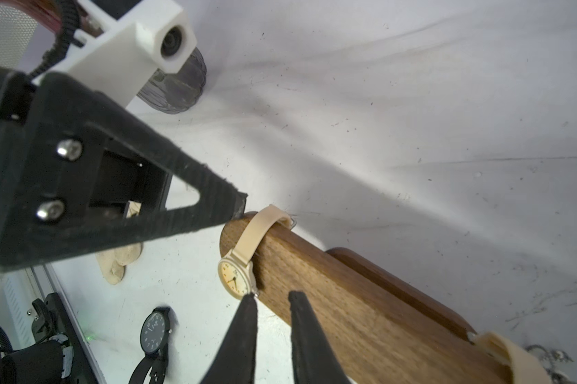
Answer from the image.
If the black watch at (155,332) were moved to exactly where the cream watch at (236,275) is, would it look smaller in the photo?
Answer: no
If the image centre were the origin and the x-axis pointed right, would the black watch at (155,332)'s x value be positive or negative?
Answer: negative
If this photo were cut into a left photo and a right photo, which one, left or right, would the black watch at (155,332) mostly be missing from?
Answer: right
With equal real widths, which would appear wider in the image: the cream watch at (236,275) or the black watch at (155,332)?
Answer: the cream watch
